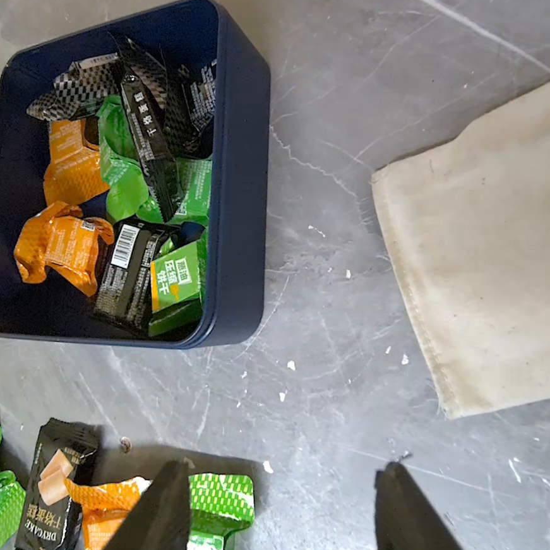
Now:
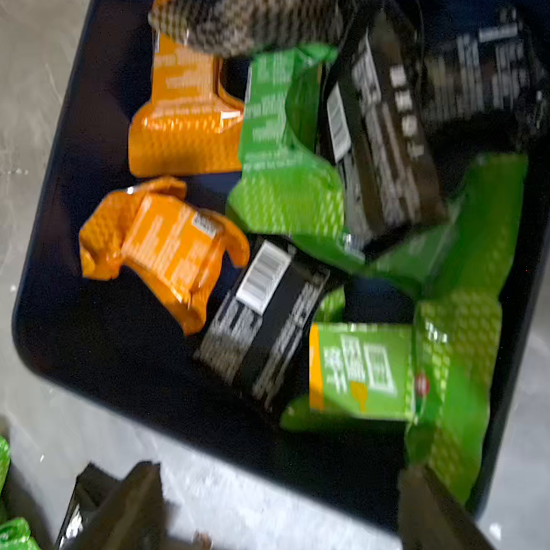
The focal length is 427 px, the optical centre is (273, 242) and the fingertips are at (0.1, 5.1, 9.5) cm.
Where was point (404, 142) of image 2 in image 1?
[145, 129]
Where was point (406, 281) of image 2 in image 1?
[201, 218]
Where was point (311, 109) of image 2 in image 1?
[126, 134]
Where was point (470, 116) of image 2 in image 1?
[213, 109]
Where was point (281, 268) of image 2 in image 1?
[134, 236]
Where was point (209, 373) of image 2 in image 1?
[103, 318]
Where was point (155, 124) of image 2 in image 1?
[58, 176]
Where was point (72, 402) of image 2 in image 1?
[36, 378]
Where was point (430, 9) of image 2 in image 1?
[190, 58]
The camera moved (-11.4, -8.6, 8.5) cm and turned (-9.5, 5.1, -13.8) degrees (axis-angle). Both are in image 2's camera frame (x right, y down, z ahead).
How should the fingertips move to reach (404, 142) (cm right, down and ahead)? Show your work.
Same point in image 1: (145, 129)
Lens distortion: small
Without the rotation = (145, 129) rotated by (9.5, -5.1, 13.8) degrees = (135, 9)
Disparity in x = 135 − 404 = -269 px
Pixels from centre = 135 − 273 = -138 px
Depth = (focal length × move right − pixels from centre × move ahead) ÷ disparity = (427 × (-11.4) − (-138) × 8.5) ÷ (-269) = (-4867.8 − (-1173)) ÷ (-269) = -3694.8 ÷ (-269) = 13.7 cm
Right of the camera ≈ 4.2 cm
Down from the camera ≈ -3.0 cm
From the fingertips = (right, down, depth) − fingertips = (4.2, -3.0, 13.7) − (0.1, 5.1, 9.5) = (4.1, -8.1, 4.2) cm
Would closing now pinch that exact spot? no
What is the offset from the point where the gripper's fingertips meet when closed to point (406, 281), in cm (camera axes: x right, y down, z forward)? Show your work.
Same point in image 1: (201, 218)
Lens distortion: small
Without the rotation = (201, 218) rotated by (9.5, -5.1, 13.8) degrees = (176, 123)
Disparity in x = 176 − 406 = -230 px
Pixels from centre = 176 − 273 = -97 px
Depth = (focal length × move right − pixels from centre × move ahead) ÷ disparity = (427 × (-11.4) − (-97) × 8.5) ÷ (-230) = (-4867.8 − (-824.5)) ÷ (-230) = -4043.3 ÷ (-230) = 17.6 cm
Right of the camera = (x − centre x) × depth ÷ focal length = (406 − 273) × 17.6 ÷ 427 = 5.5 cm
Down from the camera = (y − centre y) × depth ÷ focal length = (281 − 242) × 17.6 ÷ 427 = 1.6 cm
From the fingertips = (right, down, depth) − fingertips = (5.5, 1.6, 17.6) − (0.1, 5.1, 9.5) = (5.4, -3.5, 8.1) cm
Would closing now pinch that exact spot? no
